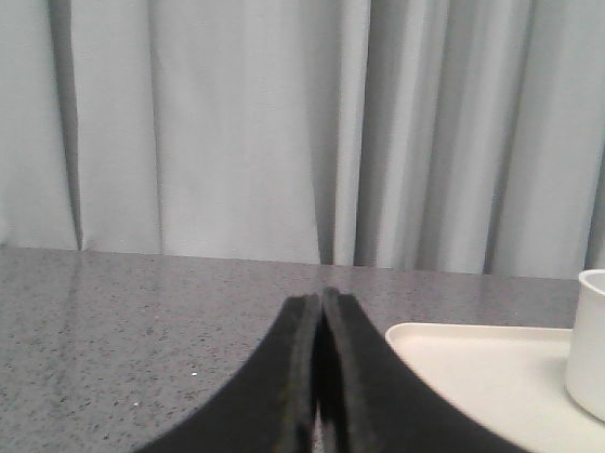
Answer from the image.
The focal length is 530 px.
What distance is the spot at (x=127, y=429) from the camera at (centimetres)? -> About 30.9 cm.
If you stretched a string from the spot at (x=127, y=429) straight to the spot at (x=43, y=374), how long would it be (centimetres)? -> About 8.8 cm.
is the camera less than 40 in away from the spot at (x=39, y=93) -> Yes.
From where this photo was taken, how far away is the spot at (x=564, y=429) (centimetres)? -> About 33.8 cm.
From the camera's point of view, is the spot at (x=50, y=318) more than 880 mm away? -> No.
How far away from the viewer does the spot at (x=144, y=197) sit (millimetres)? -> About 609 mm.
